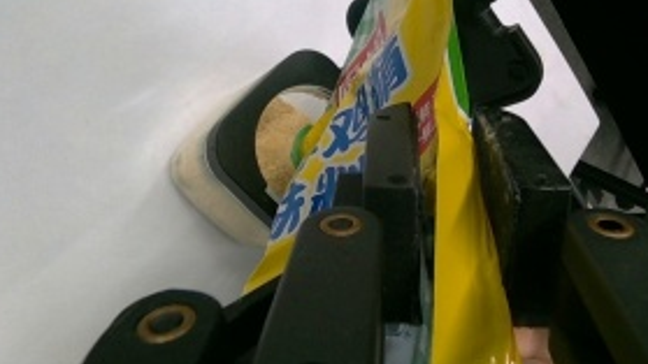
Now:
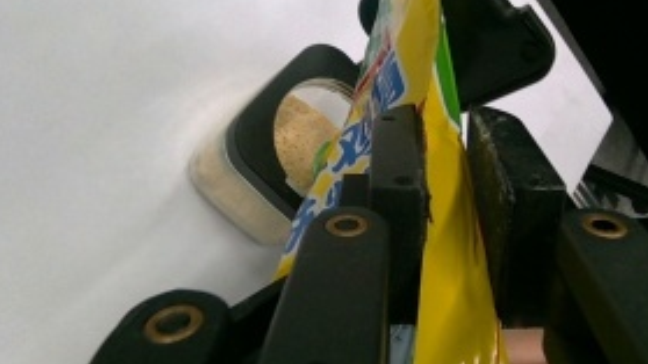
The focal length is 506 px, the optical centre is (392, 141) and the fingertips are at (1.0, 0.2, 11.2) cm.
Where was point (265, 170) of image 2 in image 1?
[245, 179]
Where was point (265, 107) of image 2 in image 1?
[249, 113]
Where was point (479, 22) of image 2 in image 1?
[468, 37]
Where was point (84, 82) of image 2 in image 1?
[64, 76]
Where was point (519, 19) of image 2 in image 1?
[507, 38]
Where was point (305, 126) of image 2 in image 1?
[287, 130]
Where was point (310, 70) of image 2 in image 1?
[294, 77]
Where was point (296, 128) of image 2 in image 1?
[278, 133]
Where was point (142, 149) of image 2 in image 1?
[122, 147]
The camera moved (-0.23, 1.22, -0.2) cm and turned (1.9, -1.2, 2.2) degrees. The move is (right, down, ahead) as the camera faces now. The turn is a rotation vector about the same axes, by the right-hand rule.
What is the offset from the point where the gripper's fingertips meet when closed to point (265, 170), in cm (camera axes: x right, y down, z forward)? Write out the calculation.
Same point in image 1: (245, 179)
Lens distortion: small
Corrected for the turn = (245, 179) rotated by (-1.9, 1.2, -2.2) degrees = (258, 201)
Disparity in y = 201 - 170 = 31 px
Pixels from centre = 201 - 141 = 60 px
Depth = (focal length × move down - pixels from centre × move ahead) / disparity = (506 × 1.22 - 60 × (-0.2)) / 31 = (617.32 - (-12)) / 31 = 629.32 / 31 = 20.3 cm
Right of the camera = (x - centre x) × depth / focal length = (265 - 392) × 20.3 / 506 = -5.1 cm
Down from the camera = (y - centre y) × depth / focal length = (170 - 141) × 20.3 / 506 = 1.2 cm
Offset = (right, down, depth) - fingertips = (-5.1, 1.2, 20.3) - (1.0, 0.2, 11.2) = (-6.1, 1.0, 9.1) cm
Between the fingers? no
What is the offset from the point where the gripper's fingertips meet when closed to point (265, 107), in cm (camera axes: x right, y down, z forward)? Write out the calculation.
Same point in image 1: (249, 113)
Lens distortion: small
Corrected for the turn = (249, 113) rotated by (-1.9, 1.2, -2.2) degrees = (260, 135)
Disparity in y = 135 - 107 = 28 px
Pixels from centre = 135 - 141 = -6 px
Depth = (focal length × move down - pixels from centre × move ahead) / disparity = (506 × 1.22 - (-6) × (-0.2)) / 28 = (617.32 - 1.2) / 28 = 616.12 / 28 = 22.0 cm
Right of the camera = (x - centre x) × depth / focal length = (265 - 392) × 22.0 / 506 = -5.5 cm
Down from the camera = (y - centre y) × depth / focal length = (107 - 141) × 22.0 / 506 = -1.5 cm
Offset = (right, down, depth) - fingertips = (-5.5, -1.5, 22.0) - (1.0, 0.2, 11.2) = (-6.5, -1.7, 10.8) cm
Between the fingers? no
